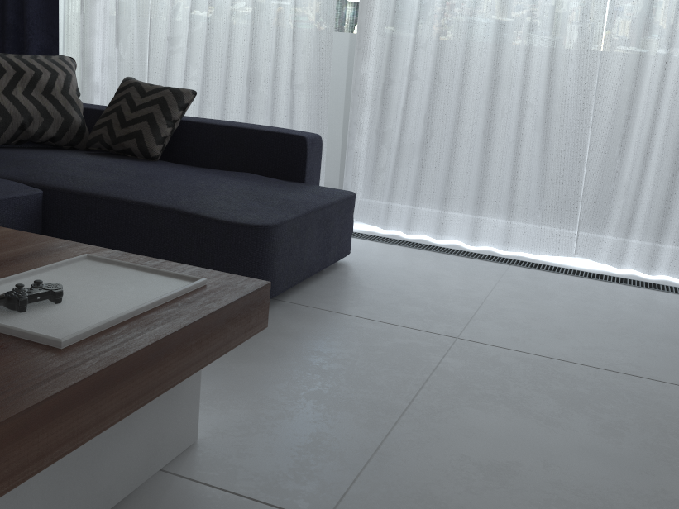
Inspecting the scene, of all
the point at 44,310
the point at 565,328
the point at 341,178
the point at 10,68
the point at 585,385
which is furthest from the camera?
the point at 341,178

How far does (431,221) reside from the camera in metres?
3.58

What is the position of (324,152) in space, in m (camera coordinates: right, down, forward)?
(-0.08, -0.53, 3.76)

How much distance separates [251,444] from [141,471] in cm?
26

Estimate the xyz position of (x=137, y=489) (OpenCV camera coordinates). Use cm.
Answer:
(-37, 43, 140)

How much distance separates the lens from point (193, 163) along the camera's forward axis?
330 cm

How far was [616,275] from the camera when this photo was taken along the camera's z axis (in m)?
3.23

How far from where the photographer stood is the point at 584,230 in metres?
3.31

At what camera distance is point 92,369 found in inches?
42.0

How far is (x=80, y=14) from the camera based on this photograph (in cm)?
411

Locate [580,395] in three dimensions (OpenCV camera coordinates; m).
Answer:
(0.64, 0.37, 1.96)

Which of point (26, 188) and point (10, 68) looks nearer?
point (26, 188)

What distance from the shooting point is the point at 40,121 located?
3234mm

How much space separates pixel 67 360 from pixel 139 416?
306mm

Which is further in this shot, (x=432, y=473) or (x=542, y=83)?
(x=542, y=83)

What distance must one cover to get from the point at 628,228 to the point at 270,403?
82.6 inches

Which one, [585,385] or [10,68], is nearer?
[585,385]

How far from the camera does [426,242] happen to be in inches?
139

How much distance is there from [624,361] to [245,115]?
238 cm

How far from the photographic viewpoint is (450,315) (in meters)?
2.51

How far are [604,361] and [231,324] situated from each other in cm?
129

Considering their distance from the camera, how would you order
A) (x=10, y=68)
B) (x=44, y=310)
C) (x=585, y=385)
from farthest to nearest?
(x=10, y=68)
(x=585, y=385)
(x=44, y=310)

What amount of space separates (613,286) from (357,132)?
1404 mm
